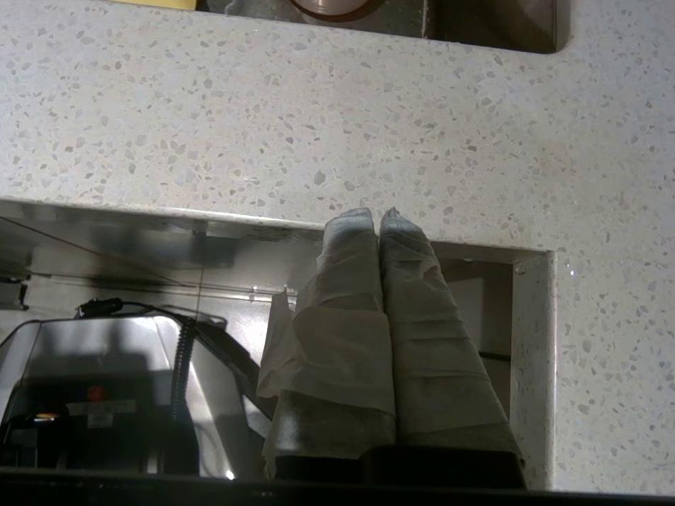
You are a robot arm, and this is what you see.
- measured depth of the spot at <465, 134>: 21.4 centimetres
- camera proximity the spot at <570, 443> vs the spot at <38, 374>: The spot at <570, 443>
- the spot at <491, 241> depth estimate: 20.7 centimetres
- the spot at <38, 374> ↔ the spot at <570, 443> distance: 81.7 centimetres
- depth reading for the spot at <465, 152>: 21.3 centimetres
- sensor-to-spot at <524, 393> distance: 21.9 centimetres
